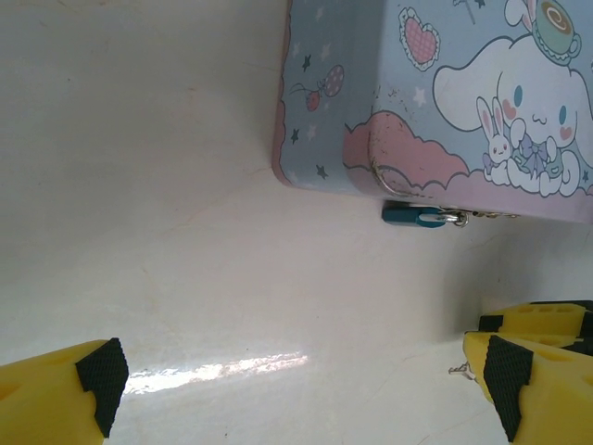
In this image, is the pale blue cartoon tin near x=352, y=102 over 9 cm away from the camera?
yes

Please report the distance between the lens and the small teal padlock near x=416, y=215.
approx. 18.9 cm

Report the point-to-point distance between the pale blue cartoon tin near x=352, y=102 and the small teal padlock near x=416, y=215.
approx. 9.0 cm

If I'm looking through this camera, how far away is the point at x=152, y=100?
approx. 14.7 cm

Could you work out the distance between the point at x=103, y=403 and the point at x=182, y=391?
approx. 8.3 cm

